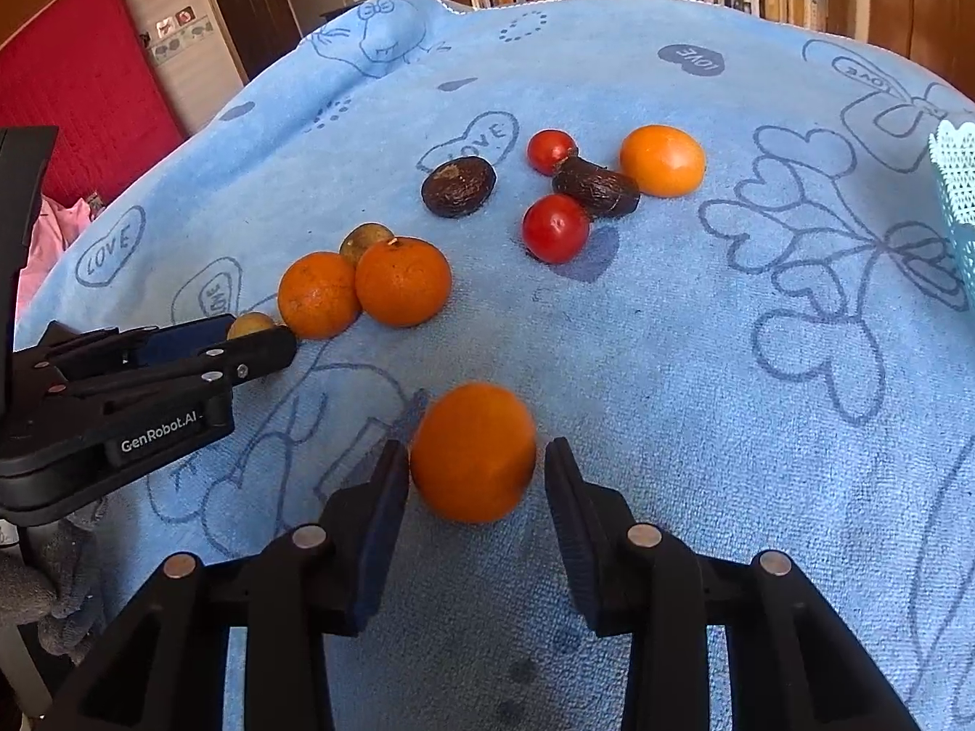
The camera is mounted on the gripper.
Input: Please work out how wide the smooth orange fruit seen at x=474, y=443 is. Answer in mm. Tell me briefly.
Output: Probably around 32 millimetres.
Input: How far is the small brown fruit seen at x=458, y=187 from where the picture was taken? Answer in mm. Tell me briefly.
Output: About 209 millimetres from the camera.
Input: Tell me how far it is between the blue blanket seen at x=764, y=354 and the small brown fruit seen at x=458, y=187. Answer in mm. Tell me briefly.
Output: About 156 millimetres.
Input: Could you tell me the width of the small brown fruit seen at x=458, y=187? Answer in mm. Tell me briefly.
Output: 39 millimetres
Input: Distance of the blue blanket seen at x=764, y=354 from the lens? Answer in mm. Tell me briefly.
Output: 138 millimetres, roughly.
